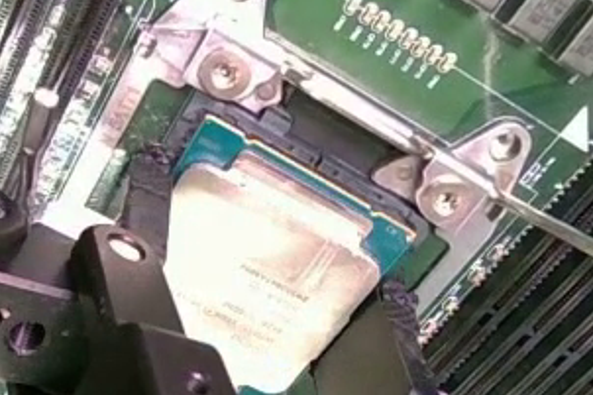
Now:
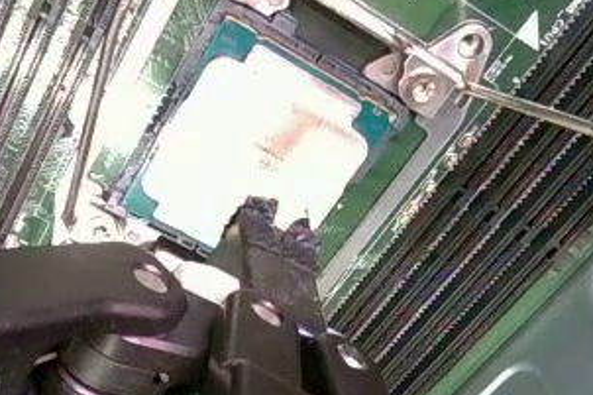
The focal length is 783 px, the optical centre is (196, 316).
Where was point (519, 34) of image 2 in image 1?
[564, 133]
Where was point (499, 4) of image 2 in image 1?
[541, 99]
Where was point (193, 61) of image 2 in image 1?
[165, 167]
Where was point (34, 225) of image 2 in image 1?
out of view
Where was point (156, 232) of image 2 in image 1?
hidden
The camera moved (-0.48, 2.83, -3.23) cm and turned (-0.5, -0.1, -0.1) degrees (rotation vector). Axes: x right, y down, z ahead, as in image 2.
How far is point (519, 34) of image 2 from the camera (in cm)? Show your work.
In image 1: (564, 133)
Lens distortion: small
With the camera's turn undone = (564, 133) rotated by (0.5, 0.1, 0.1) degrees = (567, 126)
Disparity in y = 126 − 34 = 92 px
Pixels from centre = 126 − 316 = -190 px
Depth = (focal length × move down − pixels from centre × move ahead) ÷ disparity = (783 × 2.83 − (-190) × (-3.23)) ÷ 92 = (2215.89 − 613.7) ÷ 92 = 1602.19 ÷ 92 = 17.4 cm
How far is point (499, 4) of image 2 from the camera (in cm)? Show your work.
In image 1: (541, 99)
Lens distortion: small
With the camera's turn undone = (541, 99) rotated by (0.5, 0.1, 0.1) degrees = (544, 92)
Disparity in y = 92 − 4 = 88 px
Pixels from centre = 92 − 316 = -224 px
Depth = (focal length × move down − pixels from centre × move ahead) ÷ disparity = (783 × 2.83 − (-224) × (-3.23)) ÷ 88 = (2215.89 − 723.52) ÷ 88 = 1492.37 ÷ 88 = 17.0 cm
